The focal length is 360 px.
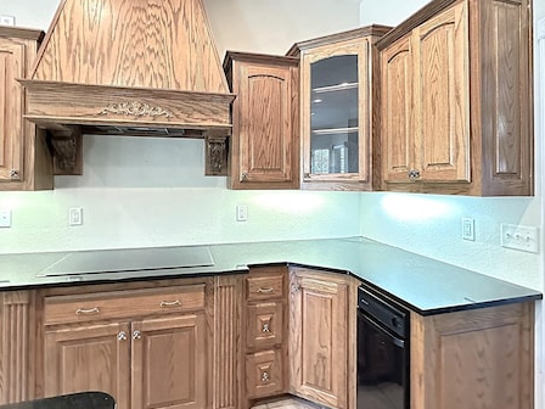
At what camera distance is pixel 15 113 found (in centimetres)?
208

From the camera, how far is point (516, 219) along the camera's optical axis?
5.92ft

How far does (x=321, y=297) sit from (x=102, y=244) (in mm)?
1559

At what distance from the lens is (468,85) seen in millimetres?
1557

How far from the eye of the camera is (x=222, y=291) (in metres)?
2.17

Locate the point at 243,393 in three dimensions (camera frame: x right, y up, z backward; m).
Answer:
(-0.18, -1.16, -2.35)

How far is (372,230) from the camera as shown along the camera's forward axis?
119 inches

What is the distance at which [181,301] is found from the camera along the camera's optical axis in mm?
2123

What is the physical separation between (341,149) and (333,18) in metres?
1.33

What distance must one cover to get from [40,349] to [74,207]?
942mm

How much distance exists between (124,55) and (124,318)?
4.88 feet

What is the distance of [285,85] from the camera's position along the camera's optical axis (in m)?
2.52

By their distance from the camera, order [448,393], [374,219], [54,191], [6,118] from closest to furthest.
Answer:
1. [448,393]
2. [6,118]
3. [54,191]
4. [374,219]

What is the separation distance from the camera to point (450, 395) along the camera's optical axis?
1.62 m

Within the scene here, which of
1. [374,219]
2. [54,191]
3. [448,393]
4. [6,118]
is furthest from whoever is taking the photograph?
[374,219]

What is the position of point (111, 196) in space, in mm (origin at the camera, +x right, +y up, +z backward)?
(-1146, 64, -2580)

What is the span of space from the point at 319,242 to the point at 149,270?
4.47 feet

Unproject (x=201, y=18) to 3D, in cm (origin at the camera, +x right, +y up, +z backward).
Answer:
(-45, 117, -220)

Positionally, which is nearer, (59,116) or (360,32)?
(59,116)

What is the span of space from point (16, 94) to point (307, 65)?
5.99ft

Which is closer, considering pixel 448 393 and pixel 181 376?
pixel 448 393

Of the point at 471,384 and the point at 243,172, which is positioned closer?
the point at 471,384

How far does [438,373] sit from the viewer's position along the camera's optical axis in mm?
1590
